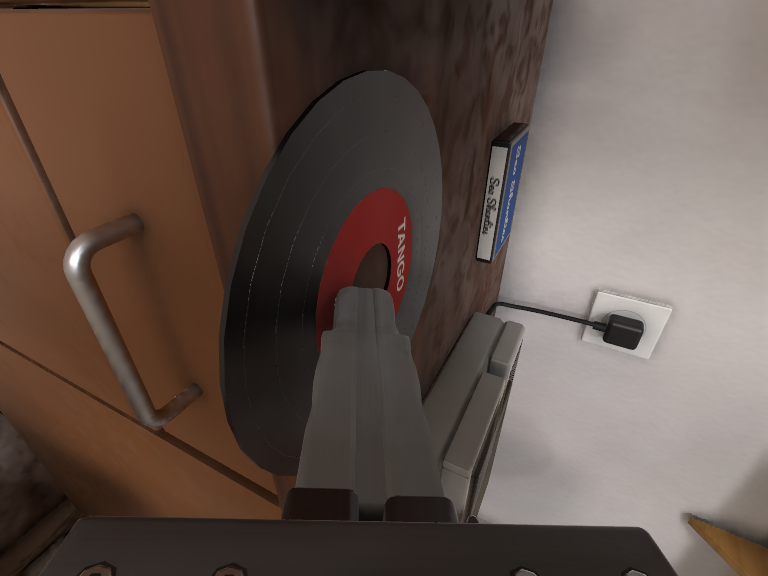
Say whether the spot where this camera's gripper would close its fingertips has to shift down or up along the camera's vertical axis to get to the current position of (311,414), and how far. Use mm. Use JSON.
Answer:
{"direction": "down", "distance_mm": 21}

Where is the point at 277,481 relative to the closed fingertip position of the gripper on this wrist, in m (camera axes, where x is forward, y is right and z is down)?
(0.062, -0.051, 0.100)

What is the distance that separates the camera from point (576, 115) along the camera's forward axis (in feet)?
1.477

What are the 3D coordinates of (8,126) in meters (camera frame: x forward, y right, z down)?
(0.219, -0.199, -0.085)

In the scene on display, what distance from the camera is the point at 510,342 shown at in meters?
0.395

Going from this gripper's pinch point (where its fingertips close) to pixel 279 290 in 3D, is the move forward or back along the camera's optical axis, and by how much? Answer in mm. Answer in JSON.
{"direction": "back", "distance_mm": 38}

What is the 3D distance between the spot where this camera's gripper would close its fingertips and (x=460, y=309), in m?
0.232

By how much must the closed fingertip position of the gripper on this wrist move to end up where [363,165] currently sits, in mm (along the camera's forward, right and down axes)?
(-12, 1, -54)

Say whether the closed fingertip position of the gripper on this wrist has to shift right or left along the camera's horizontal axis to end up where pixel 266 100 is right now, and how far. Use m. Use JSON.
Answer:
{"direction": "left", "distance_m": 0.023}

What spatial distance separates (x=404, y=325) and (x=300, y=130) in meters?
0.149

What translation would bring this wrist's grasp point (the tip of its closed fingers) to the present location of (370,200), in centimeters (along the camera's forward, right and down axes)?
(0.0, 0.3, -4.3)

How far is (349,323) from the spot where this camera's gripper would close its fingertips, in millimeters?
35

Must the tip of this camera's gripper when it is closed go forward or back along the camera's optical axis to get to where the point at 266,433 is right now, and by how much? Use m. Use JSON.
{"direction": "back", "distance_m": 0.024}

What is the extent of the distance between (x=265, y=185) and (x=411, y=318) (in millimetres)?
158

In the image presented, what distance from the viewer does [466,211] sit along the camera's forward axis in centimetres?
31.4

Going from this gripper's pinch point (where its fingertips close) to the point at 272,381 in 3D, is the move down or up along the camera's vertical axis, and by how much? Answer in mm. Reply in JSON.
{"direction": "down", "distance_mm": 24}

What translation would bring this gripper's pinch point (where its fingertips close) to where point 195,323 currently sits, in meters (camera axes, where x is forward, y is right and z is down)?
(0.064, -0.097, 0.012)

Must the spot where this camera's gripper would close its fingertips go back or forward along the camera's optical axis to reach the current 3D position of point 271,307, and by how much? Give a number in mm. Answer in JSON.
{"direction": "back", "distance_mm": 40}

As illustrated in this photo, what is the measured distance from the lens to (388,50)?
0.506ft

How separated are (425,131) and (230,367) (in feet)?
0.468
